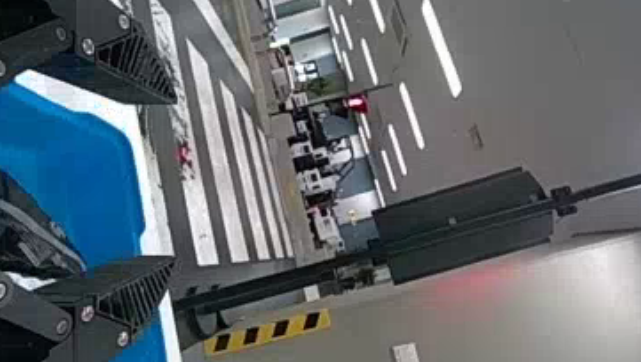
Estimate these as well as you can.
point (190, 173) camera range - 2.88 meters
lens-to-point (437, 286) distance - 2.29 meters
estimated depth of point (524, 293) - 2.23 meters
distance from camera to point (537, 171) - 3.36 meters
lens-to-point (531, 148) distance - 3.35 meters
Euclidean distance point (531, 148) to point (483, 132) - 0.86 meters
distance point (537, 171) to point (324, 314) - 2.29 meters
